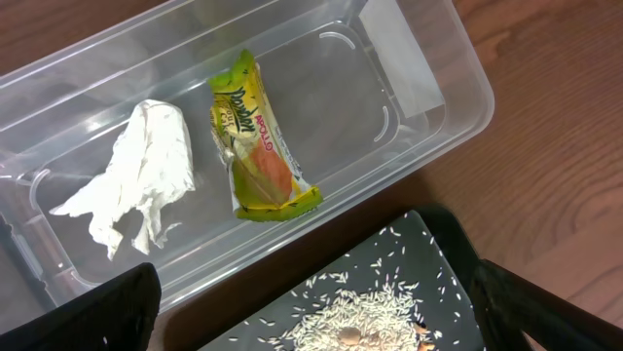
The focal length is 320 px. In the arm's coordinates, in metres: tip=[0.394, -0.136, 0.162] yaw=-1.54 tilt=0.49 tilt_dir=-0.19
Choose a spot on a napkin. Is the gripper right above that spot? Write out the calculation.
Napkin: pixel (136, 180)
Spot straight below the gripper: (286, 226)
Offset right in the image ≈ -0.105 m
Offset up in the image ≈ 0.035 m
Image right, in the arm's axes = (cos(yaw), sin(yaw)) = (cos(-1.54), sin(-1.54)) = (0.031, -1.000)
Image up, in the arm's axes = (-sin(yaw), cos(yaw)) = (1.000, 0.031)
Move = offset right · image right + offset up · image up = -0.105 · (0.031, -1.000) + 0.035 · (1.000, 0.031) = (0.032, 0.106) m
New position = tip + move = (0.394, -0.136) + (0.032, 0.106) = (0.426, -0.030) m
Distance to move = √(0.032² + 0.106²) = 0.111 m
Lined up (within 0.02 m)? 0.111 ≥ 0.02, so no
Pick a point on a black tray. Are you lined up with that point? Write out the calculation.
Black tray: pixel (428, 263)
Spot straight below the gripper: (286, 226)
Offset right in the image ≈ 0.123 m
Offset up in the image ≈ -0.034 m
Image right, in the arm's axes = (cos(yaw), sin(yaw)) = (cos(-1.54), sin(-1.54)) = (0.031, -1.000)
Image up, in the arm's axes = (-sin(yaw), cos(yaw)) = (1.000, 0.031)
Move = offset right · image right + offset up · image up = 0.123 · (0.031, -1.000) + (-0.034) · (1.000, 0.031) = (-0.030, -0.124) m
New position = tip + move = (0.394, -0.136) + (-0.030, -0.124) = (0.364, -0.260) m
Distance to move = √((-0.030)² + (-0.124)²) = 0.128 m
Lined up (within 0.02 m)? 0.128 ≥ 0.02, so no
